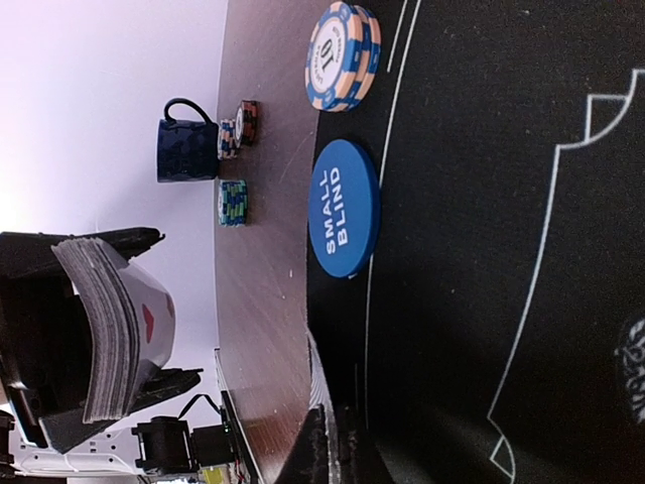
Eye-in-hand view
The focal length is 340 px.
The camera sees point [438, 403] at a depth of 7.9 centimeters.
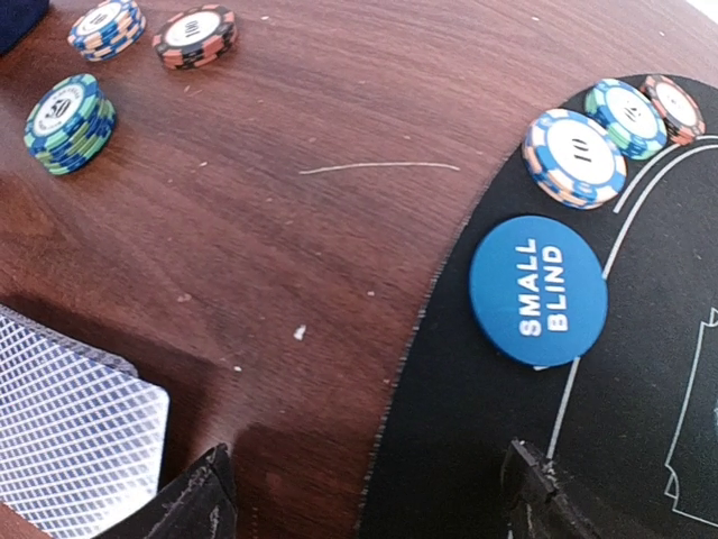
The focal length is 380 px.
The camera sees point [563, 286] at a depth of 10.9 centimeters.
